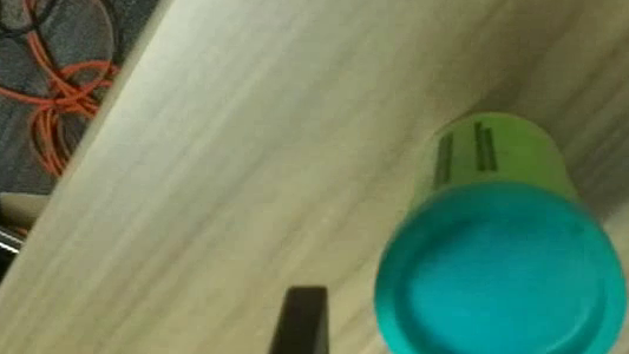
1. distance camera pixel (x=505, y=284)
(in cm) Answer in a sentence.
Pixel (x=505, y=284) lies at roughly 17.1 centimetres from the camera.
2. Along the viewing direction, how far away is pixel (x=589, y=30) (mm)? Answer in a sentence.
Seen from the camera, pixel (x=589, y=30) lies at a depth of 197 millimetres.
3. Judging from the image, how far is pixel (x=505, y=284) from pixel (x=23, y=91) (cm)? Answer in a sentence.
Pixel (x=505, y=284) and pixel (x=23, y=91) sit about 139.2 centimetres from each other.
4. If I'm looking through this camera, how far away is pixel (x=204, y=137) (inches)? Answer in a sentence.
From where the picture was taken, pixel (x=204, y=137) is about 8.9 inches away.
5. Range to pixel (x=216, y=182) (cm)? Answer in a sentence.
Measured from the camera, pixel (x=216, y=182) is 23.2 centimetres away.
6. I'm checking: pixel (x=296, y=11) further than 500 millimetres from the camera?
no
